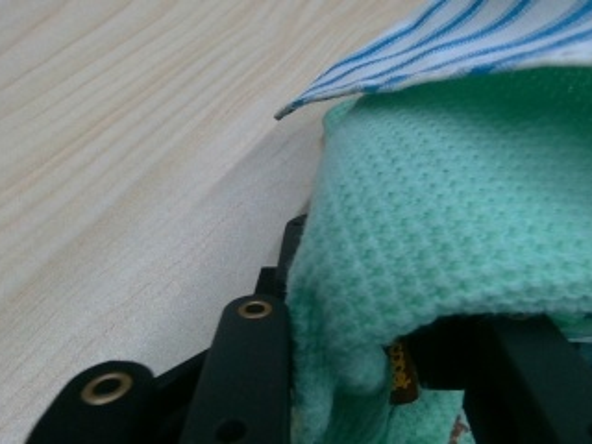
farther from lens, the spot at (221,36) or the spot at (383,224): spot at (221,36)
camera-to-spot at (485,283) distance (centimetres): 6
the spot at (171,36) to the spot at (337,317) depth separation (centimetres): 10
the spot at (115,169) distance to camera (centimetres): 13
